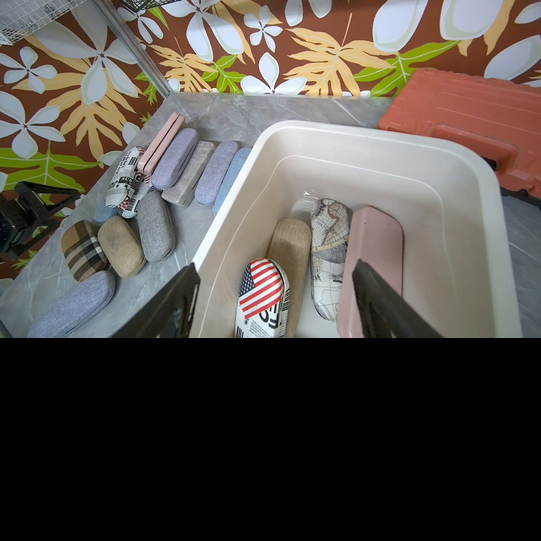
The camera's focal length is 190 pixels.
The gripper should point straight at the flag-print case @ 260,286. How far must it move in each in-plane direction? 0.012 m left; 0.127 m down.
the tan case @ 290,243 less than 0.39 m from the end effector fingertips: Yes.
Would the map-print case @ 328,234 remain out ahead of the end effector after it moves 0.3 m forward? No.
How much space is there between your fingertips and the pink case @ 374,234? 0.231 m.
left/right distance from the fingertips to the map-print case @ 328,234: 0.090 m right.
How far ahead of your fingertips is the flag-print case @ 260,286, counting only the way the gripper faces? 0.079 m.
